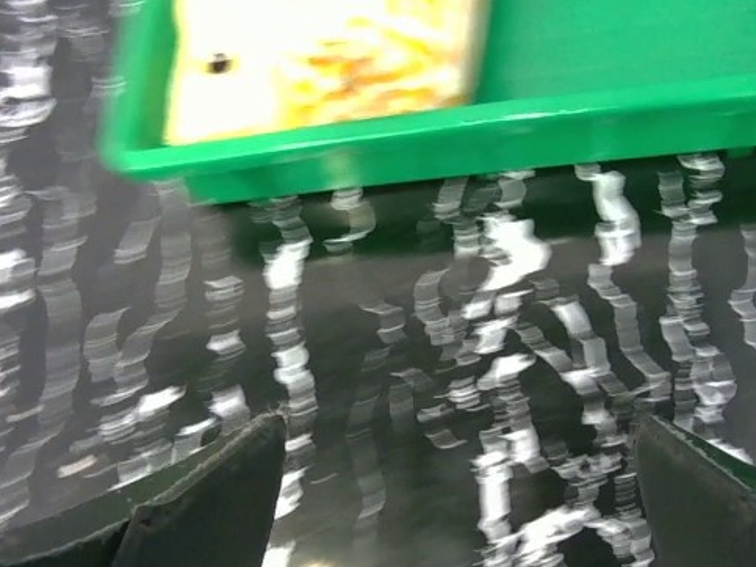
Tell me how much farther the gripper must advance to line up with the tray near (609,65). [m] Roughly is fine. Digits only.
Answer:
0.26
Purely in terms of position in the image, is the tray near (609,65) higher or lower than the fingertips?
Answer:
higher
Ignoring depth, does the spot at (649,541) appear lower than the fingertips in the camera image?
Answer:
yes
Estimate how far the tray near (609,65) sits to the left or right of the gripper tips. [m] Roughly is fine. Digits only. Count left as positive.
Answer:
-0.08
